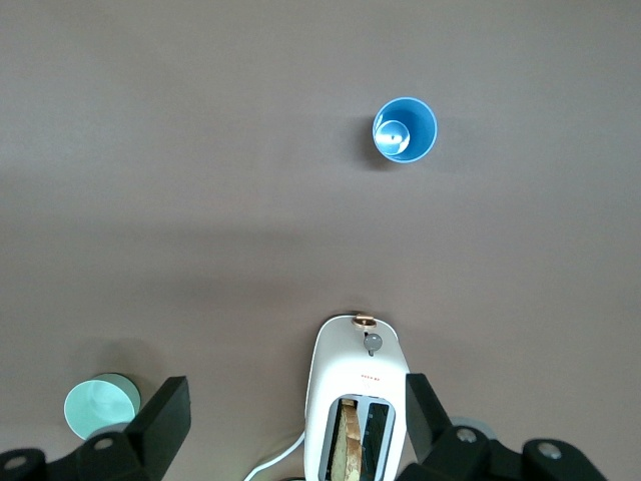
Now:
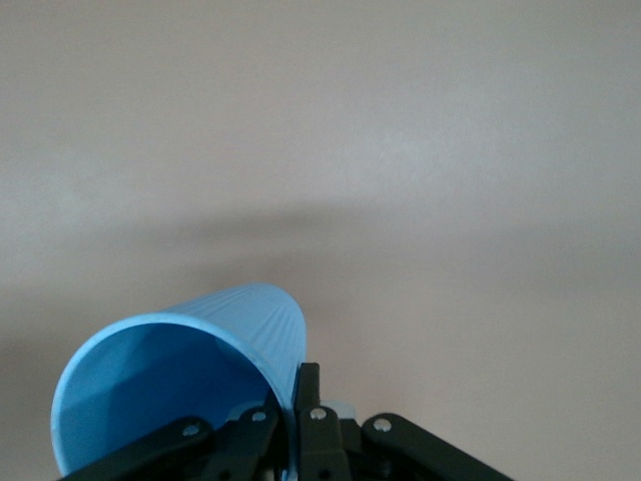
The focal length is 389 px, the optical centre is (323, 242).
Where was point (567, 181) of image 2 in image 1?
[530, 123]
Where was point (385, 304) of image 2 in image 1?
[389, 195]
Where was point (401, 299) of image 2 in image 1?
[401, 193]
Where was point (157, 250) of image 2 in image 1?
[227, 132]
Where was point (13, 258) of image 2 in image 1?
[114, 124]
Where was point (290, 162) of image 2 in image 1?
[337, 80]
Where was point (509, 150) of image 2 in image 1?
[493, 94]
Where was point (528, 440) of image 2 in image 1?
[476, 311]
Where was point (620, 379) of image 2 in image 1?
[546, 273]
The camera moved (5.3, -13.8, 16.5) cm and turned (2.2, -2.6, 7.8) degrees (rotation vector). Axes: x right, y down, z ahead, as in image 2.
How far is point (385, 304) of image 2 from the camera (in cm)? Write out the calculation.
Match in image 1: (389, 195)
Lens distortion: small
Corrected for the turn = (389, 195) rotated by (-2.2, 2.6, -7.8) degrees = (401, 200)
Parallax in y = 200 − 304 = -104 px
Pixels from centre = 200 − 242 = -42 px
Depth = (focal length × move down − pixels from centre × move ahead) / parallax = (389 × (-13.8) − (-42) × 16.5) / (-104) = (-5368.2 − (-693)) / (-104) = -4675.2 / (-104) = 45.0 cm
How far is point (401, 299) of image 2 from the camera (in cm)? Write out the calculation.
Match in image 1: (401, 193)
Lens distortion: small
Corrected for the turn = (401, 193) rotated by (-2.2, 2.6, -7.8) degrees = (413, 196)
Parallax in y = 196 − 299 = -103 px
Pixels from centre = 196 − 242 = -46 px
Depth = (focal length × move down − pixels from centre × move ahead) / parallax = (389 × (-13.8) − (-46) × 16.5) / (-103) = (-5368.2 − (-759)) / (-103) = -4609.2 / (-103) = 44.7 cm
